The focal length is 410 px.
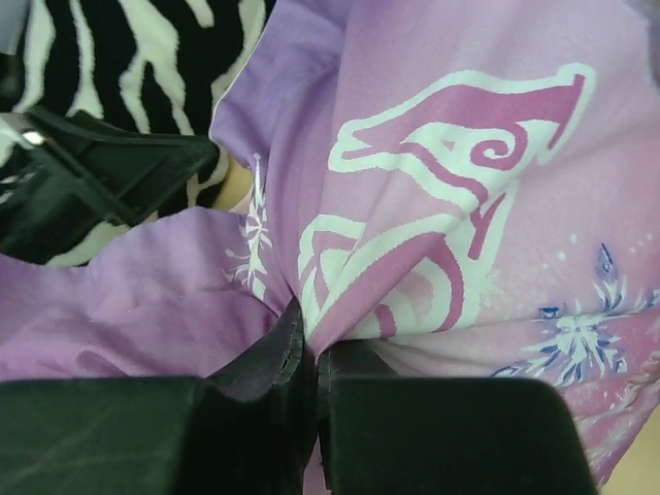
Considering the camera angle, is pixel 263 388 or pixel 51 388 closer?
pixel 51 388

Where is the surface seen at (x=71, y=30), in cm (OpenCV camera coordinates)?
(-30.7, -26.0, 47.5)

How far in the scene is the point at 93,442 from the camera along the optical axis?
0.031 metres

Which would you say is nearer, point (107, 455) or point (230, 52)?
point (107, 455)

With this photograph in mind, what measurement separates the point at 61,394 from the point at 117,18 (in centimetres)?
56.6

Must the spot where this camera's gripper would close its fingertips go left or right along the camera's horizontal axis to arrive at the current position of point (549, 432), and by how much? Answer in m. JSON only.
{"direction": "right", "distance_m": 0.022}

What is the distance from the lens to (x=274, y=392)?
0.214 feet

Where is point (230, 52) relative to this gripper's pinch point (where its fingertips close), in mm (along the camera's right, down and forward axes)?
(-127, -277, 376)

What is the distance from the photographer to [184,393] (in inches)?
1.31

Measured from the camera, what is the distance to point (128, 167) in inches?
11.56

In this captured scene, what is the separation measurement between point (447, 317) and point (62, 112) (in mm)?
533

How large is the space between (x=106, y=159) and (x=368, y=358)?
27.6 cm

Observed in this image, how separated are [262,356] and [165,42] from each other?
50.9cm

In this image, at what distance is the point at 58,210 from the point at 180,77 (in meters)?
0.260

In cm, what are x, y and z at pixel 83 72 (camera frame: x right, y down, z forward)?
(-29.2, -20.8, 47.2)

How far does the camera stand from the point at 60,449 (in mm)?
31

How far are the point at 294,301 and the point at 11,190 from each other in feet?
0.983

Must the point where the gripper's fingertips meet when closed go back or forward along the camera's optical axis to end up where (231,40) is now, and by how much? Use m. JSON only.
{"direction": "forward", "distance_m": 0.372}

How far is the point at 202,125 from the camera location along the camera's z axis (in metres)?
0.526

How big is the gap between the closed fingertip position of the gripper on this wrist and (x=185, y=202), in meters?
0.448

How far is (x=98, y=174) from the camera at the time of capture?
0.287 meters

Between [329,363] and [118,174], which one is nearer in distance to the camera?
[329,363]

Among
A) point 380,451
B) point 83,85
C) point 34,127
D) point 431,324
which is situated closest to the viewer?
point 380,451

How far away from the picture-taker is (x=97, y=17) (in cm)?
46.9

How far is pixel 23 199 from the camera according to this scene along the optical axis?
30.6 cm

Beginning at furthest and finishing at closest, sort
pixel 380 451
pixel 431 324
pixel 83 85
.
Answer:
1. pixel 83 85
2. pixel 431 324
3. pixel 380 451

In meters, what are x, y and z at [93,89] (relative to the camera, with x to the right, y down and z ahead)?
(-0.280, -0.189, 0.472)
